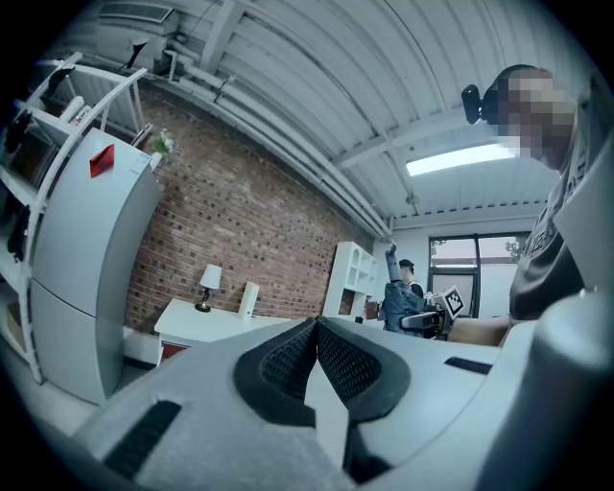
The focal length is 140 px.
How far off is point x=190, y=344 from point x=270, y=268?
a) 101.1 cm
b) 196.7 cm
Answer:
a) 101.1 cm
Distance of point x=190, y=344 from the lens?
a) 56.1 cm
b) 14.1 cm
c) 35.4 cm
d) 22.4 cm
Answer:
a) 56.1 cm
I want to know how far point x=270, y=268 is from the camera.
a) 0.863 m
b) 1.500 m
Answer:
b) 1.500 m
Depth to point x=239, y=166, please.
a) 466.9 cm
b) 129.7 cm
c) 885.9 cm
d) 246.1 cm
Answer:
b) 129.7 cm
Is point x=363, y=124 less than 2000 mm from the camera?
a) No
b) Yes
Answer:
b) Yes
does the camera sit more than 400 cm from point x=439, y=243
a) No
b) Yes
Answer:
a) No
